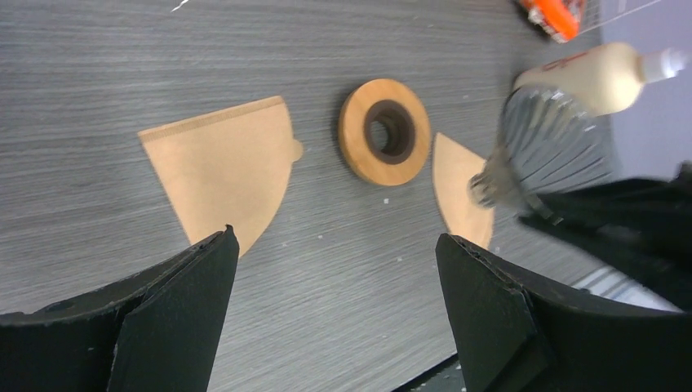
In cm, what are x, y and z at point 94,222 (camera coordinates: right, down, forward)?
(-16.8, 1.7, 23.2)

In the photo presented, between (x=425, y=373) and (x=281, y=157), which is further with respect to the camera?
(x=425, y=373)

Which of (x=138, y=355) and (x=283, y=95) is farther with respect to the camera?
(x=283, y=95)

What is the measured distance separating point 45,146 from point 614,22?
0.81 metres

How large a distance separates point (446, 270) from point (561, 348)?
70mm

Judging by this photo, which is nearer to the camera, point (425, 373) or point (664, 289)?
point (664, 289)

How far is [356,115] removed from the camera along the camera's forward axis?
312 millimetres

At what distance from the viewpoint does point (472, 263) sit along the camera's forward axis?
0.11 metres

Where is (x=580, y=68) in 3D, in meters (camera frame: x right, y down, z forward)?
(0.264, -0.144, 0.392)

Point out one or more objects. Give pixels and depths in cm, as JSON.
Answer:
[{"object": "dripper", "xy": [551, 147], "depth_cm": 23.5}]

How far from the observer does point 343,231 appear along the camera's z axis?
0.33 metres

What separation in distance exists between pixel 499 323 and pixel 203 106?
0.830ft

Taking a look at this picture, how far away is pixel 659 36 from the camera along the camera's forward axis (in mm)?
562

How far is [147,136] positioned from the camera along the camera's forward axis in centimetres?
24.8

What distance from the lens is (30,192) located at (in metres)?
0.22

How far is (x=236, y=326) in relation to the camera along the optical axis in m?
0.28

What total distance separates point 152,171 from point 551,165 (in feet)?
0.90

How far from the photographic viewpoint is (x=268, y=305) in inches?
11.52
